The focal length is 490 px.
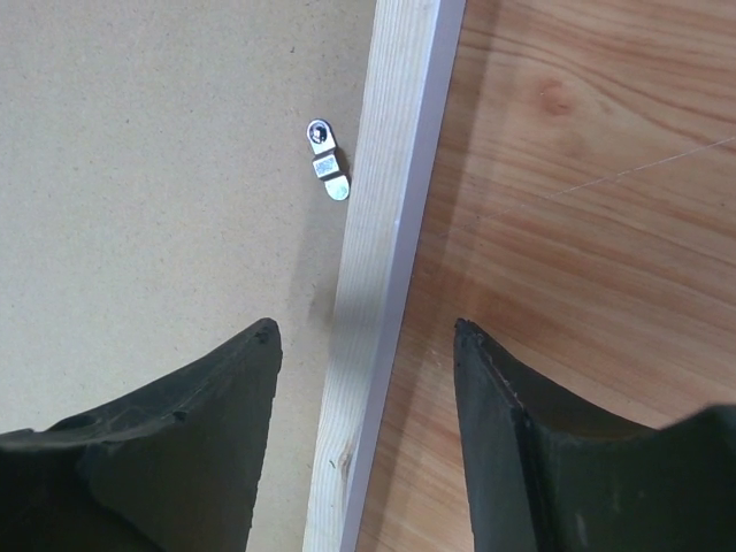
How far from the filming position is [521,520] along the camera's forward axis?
0.225 ft

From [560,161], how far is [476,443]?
72 mm

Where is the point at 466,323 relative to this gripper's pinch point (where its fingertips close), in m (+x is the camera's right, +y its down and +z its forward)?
(0.029, -0.004, -0.014)

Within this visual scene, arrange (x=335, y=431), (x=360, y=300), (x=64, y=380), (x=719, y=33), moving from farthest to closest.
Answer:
(x=64, y=380) > (x=335, y=431) > (x=360, y=300) > (x=719, y=33)

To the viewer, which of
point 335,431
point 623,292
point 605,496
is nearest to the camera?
point 605,496

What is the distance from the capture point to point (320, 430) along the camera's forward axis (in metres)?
0.174

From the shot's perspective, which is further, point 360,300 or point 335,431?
point 335,431

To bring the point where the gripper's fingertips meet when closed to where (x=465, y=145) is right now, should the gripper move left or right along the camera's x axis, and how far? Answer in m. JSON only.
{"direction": "right", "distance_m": 0.028}

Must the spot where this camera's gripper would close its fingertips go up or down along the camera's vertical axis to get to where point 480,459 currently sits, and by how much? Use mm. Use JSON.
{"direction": "down", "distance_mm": 20}

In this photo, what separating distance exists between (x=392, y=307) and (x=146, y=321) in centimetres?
10.8

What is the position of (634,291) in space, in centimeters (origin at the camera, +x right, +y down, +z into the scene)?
(7.0, 0.4, 12.7)

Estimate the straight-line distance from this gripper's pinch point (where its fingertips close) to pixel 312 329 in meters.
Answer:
0.026

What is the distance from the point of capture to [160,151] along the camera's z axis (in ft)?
0.548

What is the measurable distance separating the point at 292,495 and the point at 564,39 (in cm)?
18.6

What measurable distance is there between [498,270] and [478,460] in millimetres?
57

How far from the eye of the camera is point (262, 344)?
0.422 feet

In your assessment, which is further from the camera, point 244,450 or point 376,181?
point 376,181

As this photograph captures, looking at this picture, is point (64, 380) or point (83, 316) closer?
point (83, 316)

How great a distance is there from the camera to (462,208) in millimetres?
138

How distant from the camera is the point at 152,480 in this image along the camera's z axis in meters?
0.071

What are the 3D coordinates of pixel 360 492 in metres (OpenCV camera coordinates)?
(-0.003, 0.081, 0.185)

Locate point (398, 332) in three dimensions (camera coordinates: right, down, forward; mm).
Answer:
(10, 18, 158)

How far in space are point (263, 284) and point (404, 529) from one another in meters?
0.108

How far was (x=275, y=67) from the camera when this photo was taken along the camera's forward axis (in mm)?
141

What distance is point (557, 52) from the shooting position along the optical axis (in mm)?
115

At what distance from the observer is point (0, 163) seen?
0.206 m

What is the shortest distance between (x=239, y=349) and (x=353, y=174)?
5.9 cm
